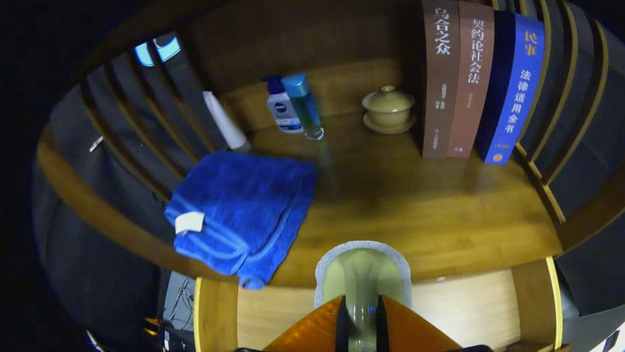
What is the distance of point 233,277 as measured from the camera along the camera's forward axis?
0.819 feet

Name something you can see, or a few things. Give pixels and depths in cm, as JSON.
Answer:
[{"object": "wooden countertop", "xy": [442, 211], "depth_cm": 23.5}, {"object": "small white bottle", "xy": [281, 108], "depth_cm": 38.9}, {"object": "saucer", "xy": [390, 129], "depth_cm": 34.5}, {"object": "folded blue towel", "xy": [240, 213], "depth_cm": 24.7}, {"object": "open drawer", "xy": [468, 312], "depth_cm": 20.5}]

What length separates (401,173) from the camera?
0.30 metres

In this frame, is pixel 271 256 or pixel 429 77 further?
pixel 271 256

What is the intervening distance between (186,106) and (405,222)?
1.320ft

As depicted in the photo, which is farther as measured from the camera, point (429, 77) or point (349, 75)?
point (349, 75)

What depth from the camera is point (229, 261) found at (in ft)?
0.79

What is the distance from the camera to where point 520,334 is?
0.14 m

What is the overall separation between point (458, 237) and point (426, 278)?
0.07 m

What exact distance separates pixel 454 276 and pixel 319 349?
19.0 centimetres

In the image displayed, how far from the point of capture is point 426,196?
0.847 ft

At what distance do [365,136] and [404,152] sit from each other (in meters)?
0.08

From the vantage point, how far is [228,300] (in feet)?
1.04

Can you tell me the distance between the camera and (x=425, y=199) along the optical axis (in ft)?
0.84

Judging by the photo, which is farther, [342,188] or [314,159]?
[314,159]

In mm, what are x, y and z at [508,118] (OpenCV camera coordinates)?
(225, -92, 190)

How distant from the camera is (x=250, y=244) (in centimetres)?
22.5

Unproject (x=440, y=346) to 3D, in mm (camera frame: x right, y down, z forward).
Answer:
(47, 77, 54)
